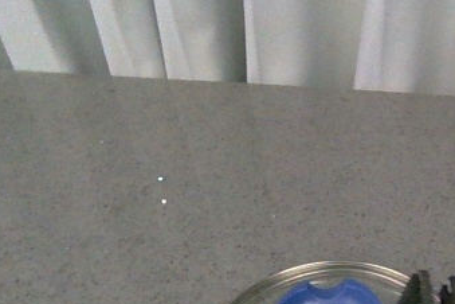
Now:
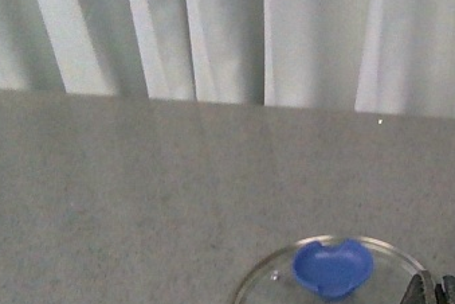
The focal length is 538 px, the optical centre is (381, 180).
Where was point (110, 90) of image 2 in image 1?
[65, 66]
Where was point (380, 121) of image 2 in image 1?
[385, 102]
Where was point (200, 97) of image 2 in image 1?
[171, 74]
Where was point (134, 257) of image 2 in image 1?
[74, 292]
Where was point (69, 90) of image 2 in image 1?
[16, 67]
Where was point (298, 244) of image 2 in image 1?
[283, 277]
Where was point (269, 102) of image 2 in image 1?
[252, 79]
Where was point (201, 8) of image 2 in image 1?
out of view
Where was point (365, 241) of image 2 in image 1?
[371, 272]
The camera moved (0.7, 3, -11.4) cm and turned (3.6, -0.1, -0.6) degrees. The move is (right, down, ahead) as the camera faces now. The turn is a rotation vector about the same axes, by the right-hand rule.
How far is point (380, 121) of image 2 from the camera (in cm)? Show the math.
In image 1: (385, 102)
Lens distortion: small
With the camera's turn undone = (385, 102) rotated by (-3.6, 0.1, 0.6) degrees = (387, 136)
Parallax in y = 136 − 121 = 15 px
Pixels from centre = 136 − 180 = -44 px
Depth = (focal length × move down − pixels from centre × move ahead) / parallax = (538 × 3 − (-44) × (-11.4)) / 15 = (1614 − 501.6) / 15 = 1112.4 / 15 = 74.2 cm
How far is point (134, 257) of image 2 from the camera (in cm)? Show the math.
In image 1: (74, 292)
Lens distortion: small
With the camera's turn undone = (74, 292) rotated by (-3.6, 0.1, 0.6) degrees = (69, 324)
Parallax in y = 324 − 257 = 67 px
Pixels from centre = 324 − 180 = 144 px
Depth = (focal length × move down − pixels from centre × move ahead) / parallax = (538 × 3 − 144 × (-11.4)) / 67 = (1614 − (-1641.6)) / 67 = 3255.6 / 67 = 48.6 cm
